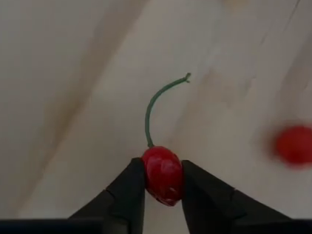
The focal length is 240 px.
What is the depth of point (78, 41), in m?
0.12
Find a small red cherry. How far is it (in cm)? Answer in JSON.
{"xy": [160, 173], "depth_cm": 10.0}
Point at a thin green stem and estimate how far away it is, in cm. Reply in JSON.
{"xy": [149, 109], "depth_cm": 13.0}
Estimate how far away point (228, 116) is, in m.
0.14
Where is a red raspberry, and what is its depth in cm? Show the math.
Pixel: (298, 146)
Endpoints: (293, 125), (300, 167)
Apparent size = √((300 - 293)² + (167 - 125)²) = 43 px
Real size ≈ 2.6 cm
Depth = focal length × real size / apparent size = 240 × 2.6 / 43 = 14.5 cm
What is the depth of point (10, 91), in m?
0.11
